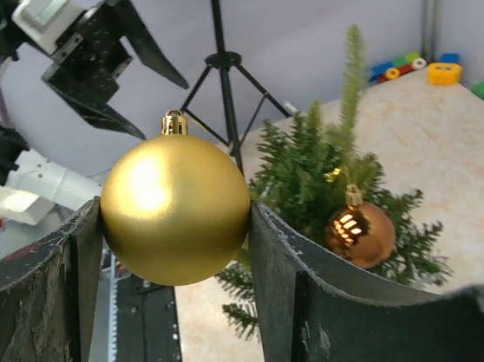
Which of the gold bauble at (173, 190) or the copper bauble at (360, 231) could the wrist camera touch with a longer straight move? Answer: the copper bauble
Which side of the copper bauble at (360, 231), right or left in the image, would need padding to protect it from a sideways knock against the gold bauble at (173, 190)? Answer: left
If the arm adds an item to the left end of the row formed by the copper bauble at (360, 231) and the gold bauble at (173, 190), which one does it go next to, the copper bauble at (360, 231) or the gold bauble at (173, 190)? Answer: the gold bauble
